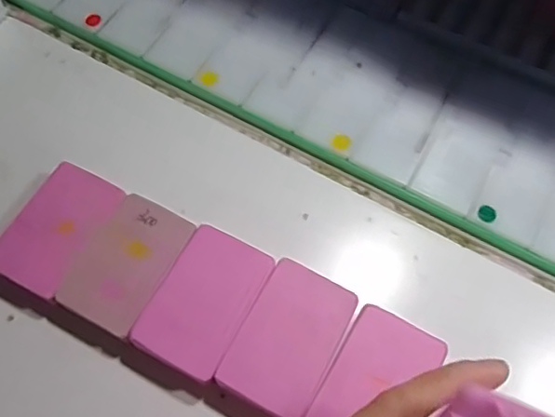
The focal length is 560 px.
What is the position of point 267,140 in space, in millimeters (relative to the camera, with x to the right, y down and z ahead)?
(-6, -43, 351)

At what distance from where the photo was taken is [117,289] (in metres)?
0.29

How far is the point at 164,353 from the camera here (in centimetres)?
27.3

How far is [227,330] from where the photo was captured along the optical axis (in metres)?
0.28

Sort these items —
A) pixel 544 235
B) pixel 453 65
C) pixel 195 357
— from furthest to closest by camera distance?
pixel 453 65 > pixel 544 235 > pixel 195 357

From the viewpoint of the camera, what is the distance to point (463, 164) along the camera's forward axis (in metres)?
0.34

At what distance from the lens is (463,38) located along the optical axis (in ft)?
1.26

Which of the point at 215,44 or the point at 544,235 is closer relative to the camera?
the point at 544,235

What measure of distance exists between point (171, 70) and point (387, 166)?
15.2 cm

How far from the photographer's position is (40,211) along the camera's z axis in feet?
1.00

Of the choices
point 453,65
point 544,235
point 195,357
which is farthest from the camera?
point 453,65

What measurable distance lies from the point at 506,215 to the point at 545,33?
15.7 centimetres

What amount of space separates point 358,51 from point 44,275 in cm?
23.7

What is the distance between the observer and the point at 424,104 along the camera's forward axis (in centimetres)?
35.3

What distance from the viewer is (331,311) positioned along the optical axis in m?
0.28

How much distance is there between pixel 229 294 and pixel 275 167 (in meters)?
0.23

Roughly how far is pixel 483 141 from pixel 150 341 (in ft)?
0.75

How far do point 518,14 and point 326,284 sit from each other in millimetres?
257

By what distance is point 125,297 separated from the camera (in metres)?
0.28

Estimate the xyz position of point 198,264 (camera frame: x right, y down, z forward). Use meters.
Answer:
(-0.041, 0.030, 0.293)

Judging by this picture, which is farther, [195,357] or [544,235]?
[544,235]

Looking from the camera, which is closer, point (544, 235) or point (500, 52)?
point (544, 235)

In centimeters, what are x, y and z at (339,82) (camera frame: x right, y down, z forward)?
(4.0, -8.1, 35.9)
